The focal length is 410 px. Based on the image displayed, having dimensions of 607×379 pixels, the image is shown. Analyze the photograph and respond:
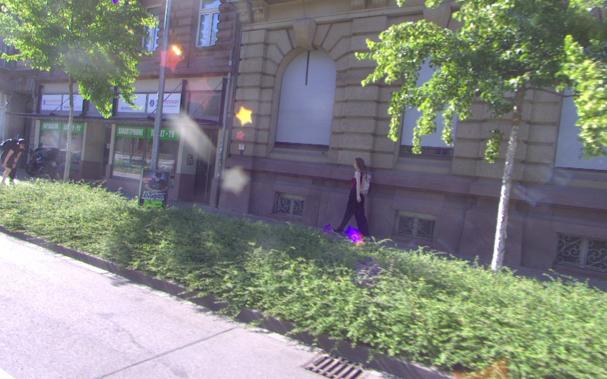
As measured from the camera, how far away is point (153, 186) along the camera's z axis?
30.0 ft

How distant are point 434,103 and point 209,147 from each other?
10.3m

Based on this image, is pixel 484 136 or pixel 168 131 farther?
pixel 168 131

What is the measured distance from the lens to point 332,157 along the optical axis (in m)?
11.3

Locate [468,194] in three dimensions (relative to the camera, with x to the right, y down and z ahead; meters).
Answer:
(3.72, 0.09, 9.51)

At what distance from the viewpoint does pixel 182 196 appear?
1423cm

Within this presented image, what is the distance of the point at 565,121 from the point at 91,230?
957cm

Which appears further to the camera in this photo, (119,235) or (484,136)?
(484,136)

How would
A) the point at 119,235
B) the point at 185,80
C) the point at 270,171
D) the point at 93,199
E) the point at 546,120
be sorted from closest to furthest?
the point at 119,235 < the point at 93,199 < the point at 546,120 < the point at 270,171 < the point at 185,80

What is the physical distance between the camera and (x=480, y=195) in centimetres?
925

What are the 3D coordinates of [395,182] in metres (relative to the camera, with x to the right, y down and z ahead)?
(2.27, -0.17, 10.34)

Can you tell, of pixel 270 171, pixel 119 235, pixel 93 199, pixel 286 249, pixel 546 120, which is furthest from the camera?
pixel 270 171

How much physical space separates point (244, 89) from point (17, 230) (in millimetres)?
7451

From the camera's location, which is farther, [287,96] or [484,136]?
[287,96]

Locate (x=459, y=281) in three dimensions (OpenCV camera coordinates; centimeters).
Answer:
(189, 108, 512)

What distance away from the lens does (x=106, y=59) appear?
11.0 metres

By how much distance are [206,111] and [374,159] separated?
23.7 feet

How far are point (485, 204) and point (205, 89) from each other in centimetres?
922

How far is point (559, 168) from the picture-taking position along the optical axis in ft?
29.5

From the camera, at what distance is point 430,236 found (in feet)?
32.8

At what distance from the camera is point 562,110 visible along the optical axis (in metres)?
9.00

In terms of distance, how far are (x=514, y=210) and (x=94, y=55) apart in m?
10.2

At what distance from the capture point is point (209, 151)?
14.4 metres
